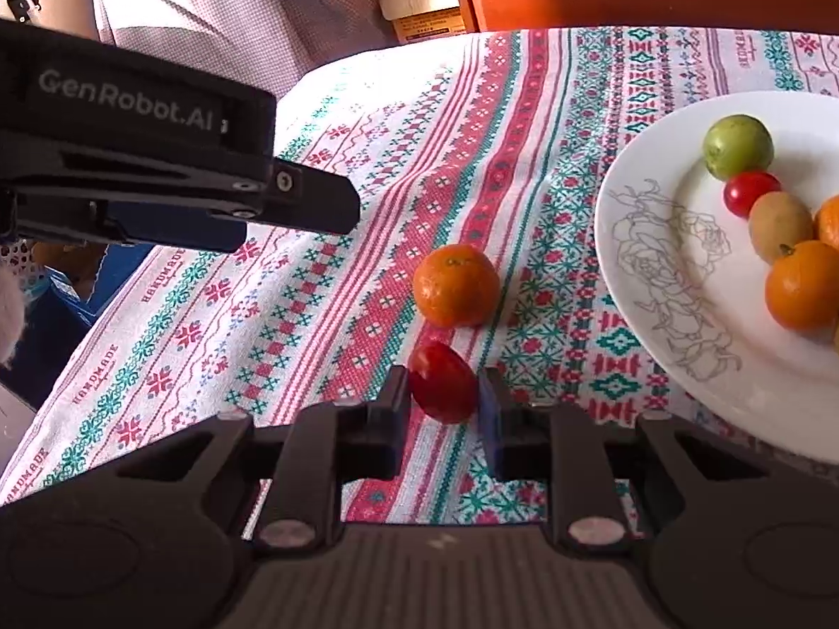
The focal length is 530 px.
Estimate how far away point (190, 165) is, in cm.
9.4
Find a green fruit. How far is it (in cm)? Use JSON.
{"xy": [736, 145], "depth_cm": 19.0}
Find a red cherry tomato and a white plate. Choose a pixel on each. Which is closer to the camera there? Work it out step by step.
Red cherry tomato: at (442, 381), depth ≈ 13.4 cm
White plate: at (681, 269), depth ≈ 18.0 cm
Compare the depths: 13.4 < 18.0
Closer to the camera: red cherry tomato
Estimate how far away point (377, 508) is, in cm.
15.3
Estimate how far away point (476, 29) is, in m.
0.393
